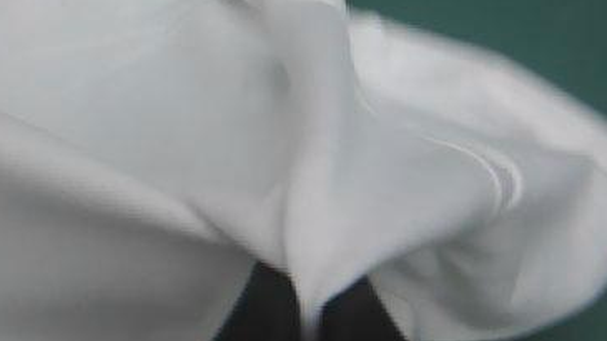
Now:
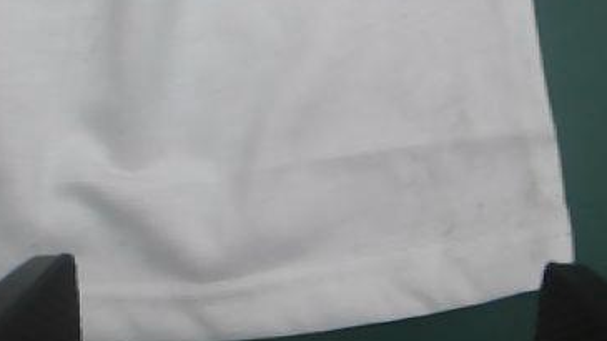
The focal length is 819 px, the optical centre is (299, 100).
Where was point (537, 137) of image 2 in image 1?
out of view
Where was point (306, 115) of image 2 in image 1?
out of view
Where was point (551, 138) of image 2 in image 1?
out of view
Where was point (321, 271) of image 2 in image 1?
out of view
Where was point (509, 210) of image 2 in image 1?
out of view
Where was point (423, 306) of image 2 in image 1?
out of view
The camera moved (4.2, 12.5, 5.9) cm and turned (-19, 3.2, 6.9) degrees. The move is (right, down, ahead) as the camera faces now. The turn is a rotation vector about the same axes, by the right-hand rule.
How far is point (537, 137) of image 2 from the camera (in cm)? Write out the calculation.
Same point in image 1: out of view, so can't triangulate
Depth ≈ 26.2 cm
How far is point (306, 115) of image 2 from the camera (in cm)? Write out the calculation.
Same point in image 1: out of view, so can't triangulate
Depth ≈ 25.8 cm
